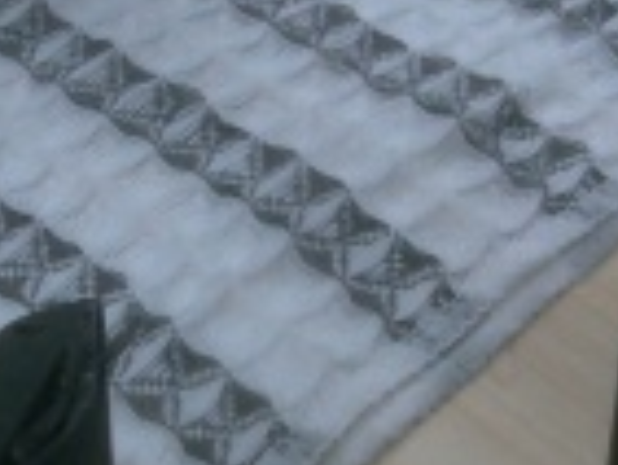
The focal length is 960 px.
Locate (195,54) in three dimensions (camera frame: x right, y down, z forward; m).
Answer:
(-0.021, -0.033, 0.180)

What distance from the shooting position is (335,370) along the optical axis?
0.143m

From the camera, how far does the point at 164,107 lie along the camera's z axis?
0.172 metres

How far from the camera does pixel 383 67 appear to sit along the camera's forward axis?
0.179m

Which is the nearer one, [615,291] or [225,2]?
[615,291]

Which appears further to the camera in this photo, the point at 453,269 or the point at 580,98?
the point at 580,98

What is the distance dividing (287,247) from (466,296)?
1.17 inches

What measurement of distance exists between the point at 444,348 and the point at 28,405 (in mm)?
83

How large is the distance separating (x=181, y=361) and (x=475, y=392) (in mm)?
45

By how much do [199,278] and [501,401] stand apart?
51mm

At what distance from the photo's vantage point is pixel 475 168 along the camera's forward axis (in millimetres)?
166

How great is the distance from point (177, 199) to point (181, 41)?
3.7 cm

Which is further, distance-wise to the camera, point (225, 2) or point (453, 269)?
point (225, 2)

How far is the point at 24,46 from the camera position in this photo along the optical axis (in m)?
0.180

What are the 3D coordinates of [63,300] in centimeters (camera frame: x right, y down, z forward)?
(-3.9, 1.1, 14.9)

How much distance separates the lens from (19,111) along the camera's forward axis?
171mm

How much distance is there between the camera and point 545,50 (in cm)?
18.2

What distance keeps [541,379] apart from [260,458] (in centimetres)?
4.6

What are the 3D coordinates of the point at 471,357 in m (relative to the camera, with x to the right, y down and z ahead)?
(0.025, 0.019, 0.147)

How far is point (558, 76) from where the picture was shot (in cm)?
17.9

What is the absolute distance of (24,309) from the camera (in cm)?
14.8
